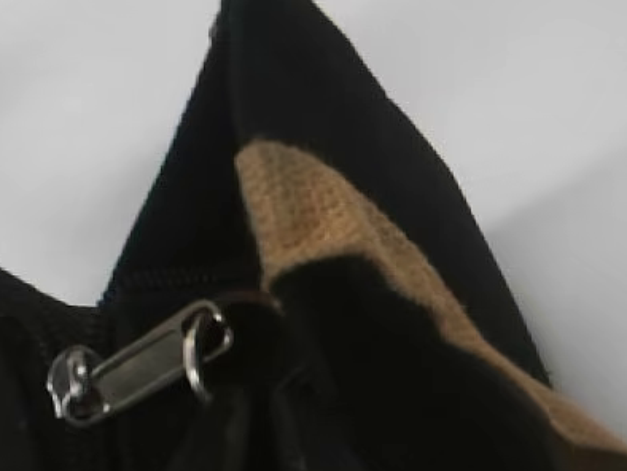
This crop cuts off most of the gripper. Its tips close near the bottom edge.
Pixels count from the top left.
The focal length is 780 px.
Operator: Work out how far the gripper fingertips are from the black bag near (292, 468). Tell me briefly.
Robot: Estimated at 2.6cm.
